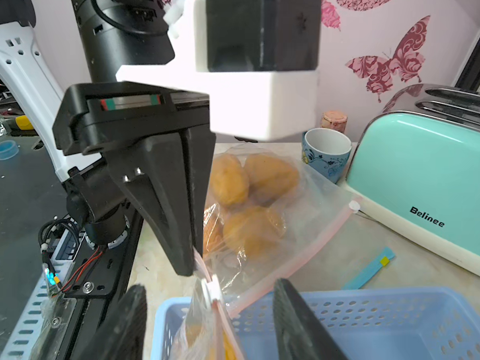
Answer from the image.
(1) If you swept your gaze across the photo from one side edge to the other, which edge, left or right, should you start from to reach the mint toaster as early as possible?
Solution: right
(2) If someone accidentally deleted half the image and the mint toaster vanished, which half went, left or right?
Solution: right
